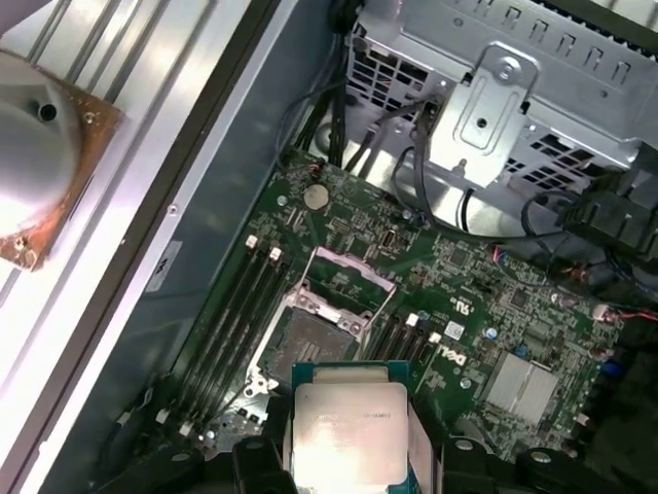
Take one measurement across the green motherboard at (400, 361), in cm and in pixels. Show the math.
Physical span ≈ 29.8 cm
Edges: (221, 274), (562, 440)
Span in the image = √((562 - 221)² + (440 - 274)²) = 379 px
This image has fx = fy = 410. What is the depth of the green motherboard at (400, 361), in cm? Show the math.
Distance = focal length × physical span / span in the image = 410 × 29.8 / 379 = 32.2 cm
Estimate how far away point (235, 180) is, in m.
0.26
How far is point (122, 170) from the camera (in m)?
0.35
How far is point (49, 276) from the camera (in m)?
0.34
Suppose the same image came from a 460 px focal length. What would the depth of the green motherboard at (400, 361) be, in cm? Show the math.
Distance = focal length × physical span / span in the image = 460 × 29.8 / 379 = 36.2 cm
